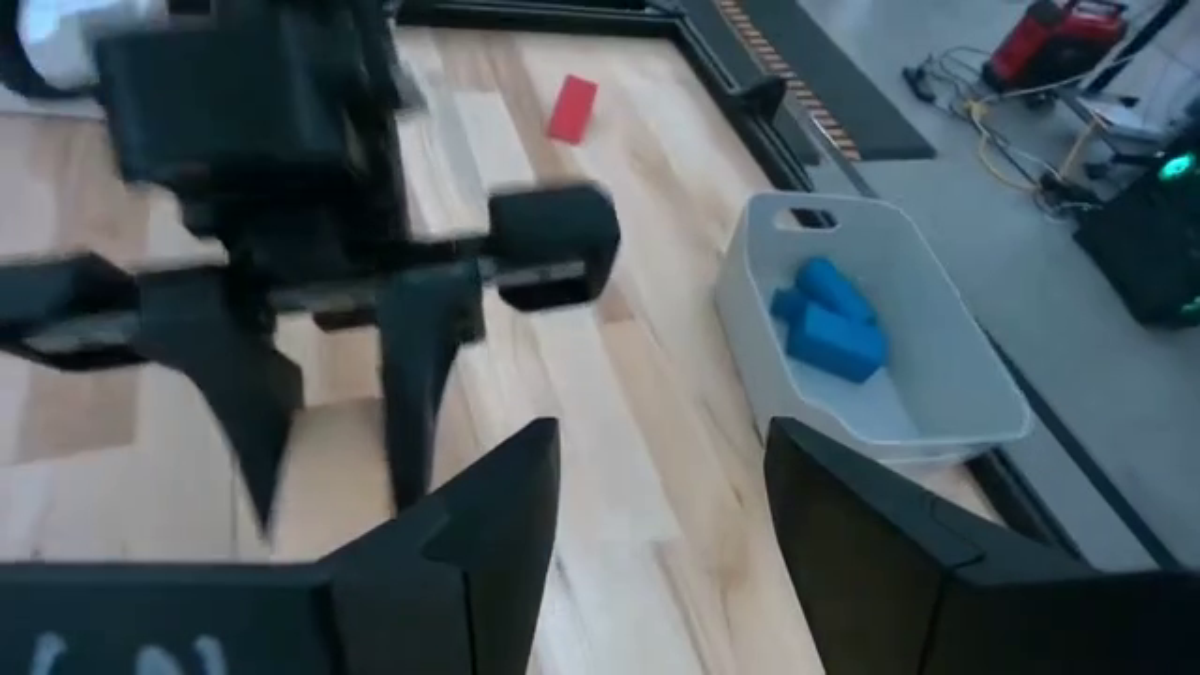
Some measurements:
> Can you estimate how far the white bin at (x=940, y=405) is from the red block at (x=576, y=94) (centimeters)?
approximately 38.7 cm
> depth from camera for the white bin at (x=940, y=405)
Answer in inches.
approximately 16.2 in
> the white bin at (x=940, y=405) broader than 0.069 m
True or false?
true
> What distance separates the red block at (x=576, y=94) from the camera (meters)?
approximately 0.539 m
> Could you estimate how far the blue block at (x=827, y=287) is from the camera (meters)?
approximately 0.452 m
